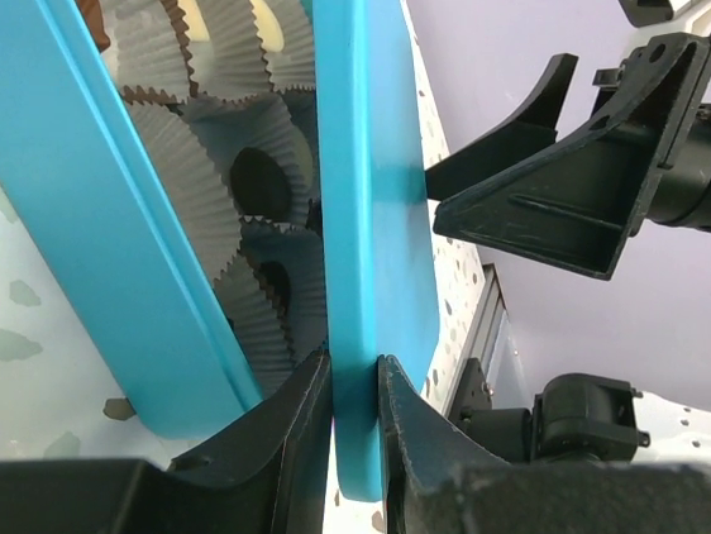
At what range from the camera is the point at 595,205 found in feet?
0.716

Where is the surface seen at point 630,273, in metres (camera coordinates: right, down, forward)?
(0.370, 0.009, 0.641)

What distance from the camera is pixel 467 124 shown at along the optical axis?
628mm

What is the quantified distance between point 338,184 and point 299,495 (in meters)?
0.076

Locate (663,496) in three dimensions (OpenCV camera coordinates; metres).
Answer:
(0.020, 0.015, 0.030)

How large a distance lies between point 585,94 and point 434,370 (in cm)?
37.3

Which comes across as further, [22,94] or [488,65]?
[488,65]

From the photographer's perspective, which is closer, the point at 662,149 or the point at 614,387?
the point at 662,149

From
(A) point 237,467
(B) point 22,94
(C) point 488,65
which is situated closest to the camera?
(A) point 237,467

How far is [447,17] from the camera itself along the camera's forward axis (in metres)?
0.582

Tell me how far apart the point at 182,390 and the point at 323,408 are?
6.6cm

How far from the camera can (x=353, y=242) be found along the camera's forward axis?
132mm

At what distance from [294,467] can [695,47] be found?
21.2cm

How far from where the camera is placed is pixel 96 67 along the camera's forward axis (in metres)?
0.128

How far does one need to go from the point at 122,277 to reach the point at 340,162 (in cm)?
7.8

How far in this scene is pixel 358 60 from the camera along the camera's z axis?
12.5 centimetres

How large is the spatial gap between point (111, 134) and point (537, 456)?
1.276 ft

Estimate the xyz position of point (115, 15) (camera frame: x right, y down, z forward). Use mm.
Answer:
(-91, -96, 194)

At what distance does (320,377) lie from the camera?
12.2 cm

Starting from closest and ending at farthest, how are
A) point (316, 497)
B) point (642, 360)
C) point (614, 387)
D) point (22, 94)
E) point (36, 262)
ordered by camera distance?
point (316, 497)
point (22, 94)
point (36, 262)
point (614, 387)
point (642, 360)

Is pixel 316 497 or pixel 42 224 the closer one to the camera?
pixel 316 497

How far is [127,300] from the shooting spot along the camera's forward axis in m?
0.157

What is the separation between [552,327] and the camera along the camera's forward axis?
715 mm
